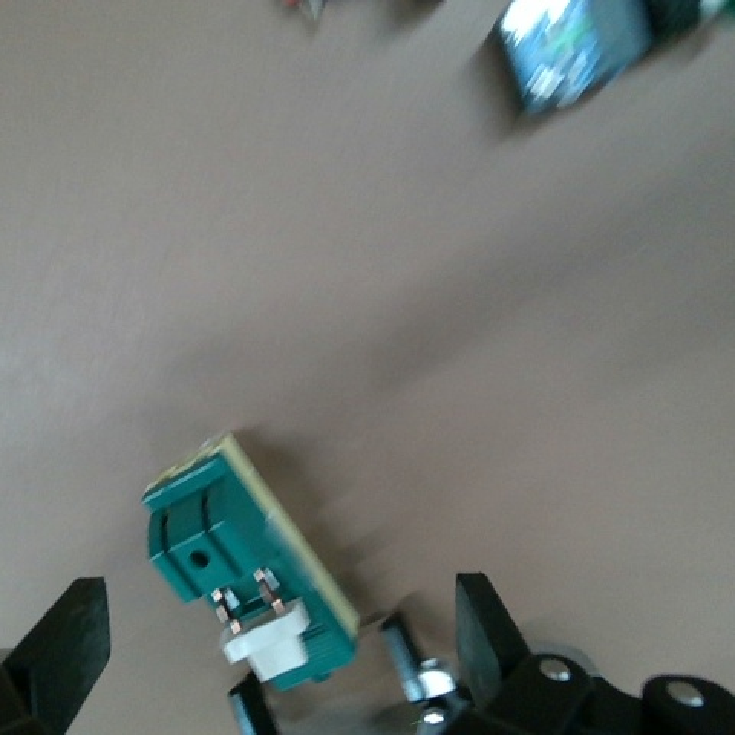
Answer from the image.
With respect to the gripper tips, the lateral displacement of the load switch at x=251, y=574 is 2 centimetres left.
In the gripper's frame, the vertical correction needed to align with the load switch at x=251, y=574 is 4 centimetres down.
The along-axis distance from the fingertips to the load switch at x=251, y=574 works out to 9 centimetres.
